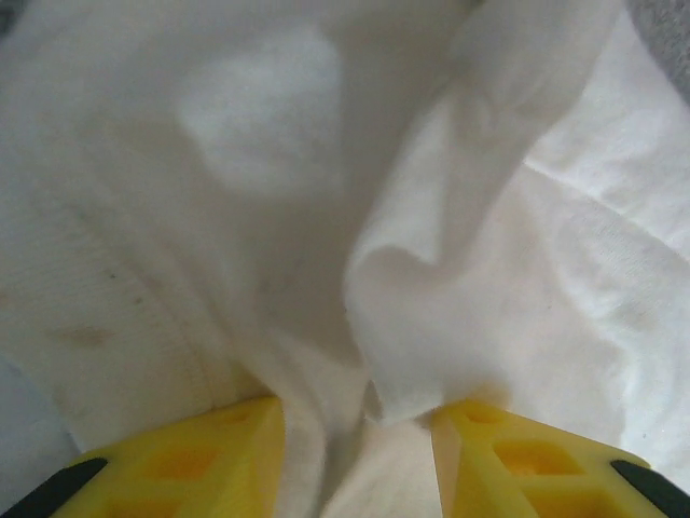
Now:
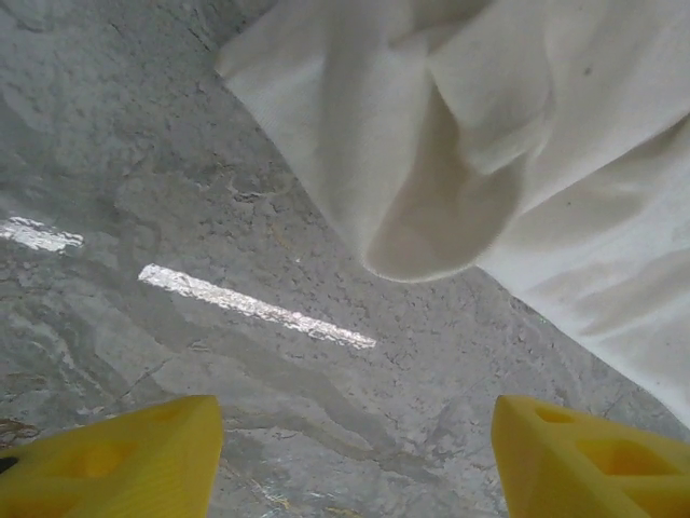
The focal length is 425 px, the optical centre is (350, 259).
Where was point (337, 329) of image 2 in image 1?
out of view
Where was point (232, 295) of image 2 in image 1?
out of view
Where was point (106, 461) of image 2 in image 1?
on the gripper
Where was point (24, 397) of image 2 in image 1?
out of view
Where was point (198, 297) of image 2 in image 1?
out of view
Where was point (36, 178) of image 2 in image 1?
out of view
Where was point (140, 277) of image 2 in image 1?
out of view
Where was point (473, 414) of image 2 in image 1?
out of view
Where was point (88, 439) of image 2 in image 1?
on the gripper
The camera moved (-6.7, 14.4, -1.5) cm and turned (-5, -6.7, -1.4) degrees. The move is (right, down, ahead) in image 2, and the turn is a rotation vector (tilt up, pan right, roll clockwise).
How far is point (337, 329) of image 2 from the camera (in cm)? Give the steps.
Same point in image 1: out of view, so can't triangulate
Depth by eye ≈ 15.8 cm
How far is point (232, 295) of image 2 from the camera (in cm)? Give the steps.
Same point in image 1: out of view, so can't triangulate
Depth by eye ≈ 13.7 cm
